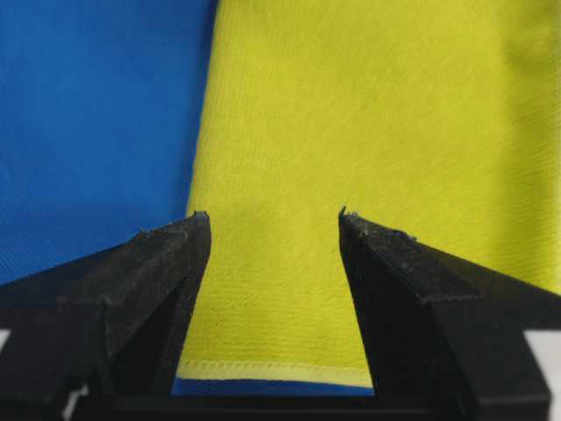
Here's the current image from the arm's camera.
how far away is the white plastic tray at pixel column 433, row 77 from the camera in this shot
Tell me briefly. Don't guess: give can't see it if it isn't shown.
can't see it

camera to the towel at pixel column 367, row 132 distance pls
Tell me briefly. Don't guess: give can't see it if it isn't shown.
The z-distance from the camera to the towel at pixel column 367, row 132 is 208 mm.

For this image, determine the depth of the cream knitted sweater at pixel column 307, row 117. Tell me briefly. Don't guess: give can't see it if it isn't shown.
can't see it

